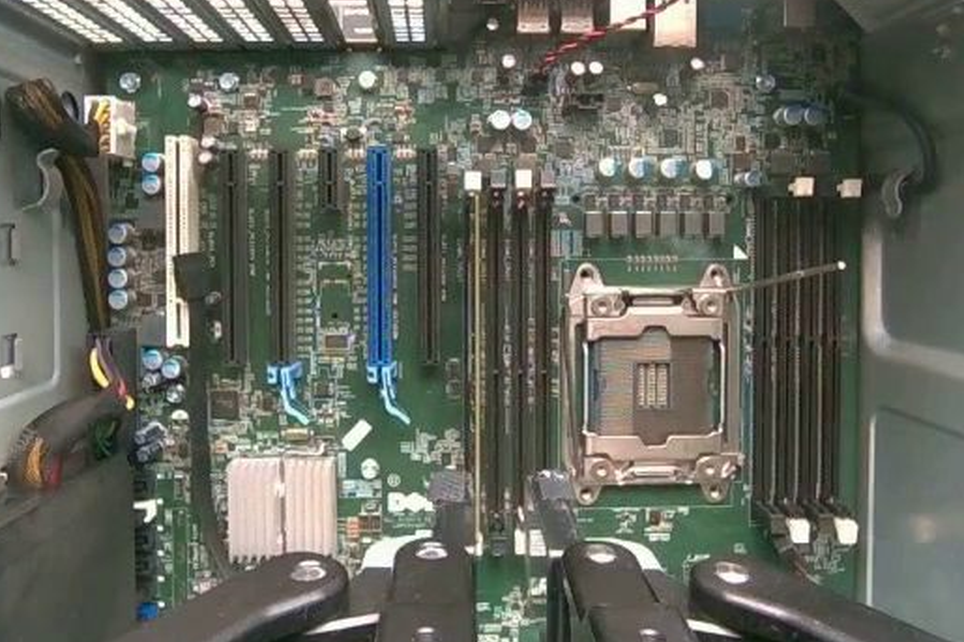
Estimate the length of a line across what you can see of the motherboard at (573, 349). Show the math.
True size ≈ 30.6 cm
Edge pixels: (142, 389), (855, 323)
Apparent size = sqrt((855 - 142)^2 + (389 - 323)^2) = 716 px
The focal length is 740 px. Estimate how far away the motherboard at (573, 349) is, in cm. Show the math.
Depth = focal length * true size / apparent size = 740 * 30.6 / 716 = 31.6 cm
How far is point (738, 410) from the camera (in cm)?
31.7
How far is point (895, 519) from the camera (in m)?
0.297
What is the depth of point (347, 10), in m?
0.260
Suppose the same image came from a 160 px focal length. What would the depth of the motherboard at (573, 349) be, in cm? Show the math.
Depth = focal length * true size / apparent size = 160 * 30.6 / 716 = 6.8 cm
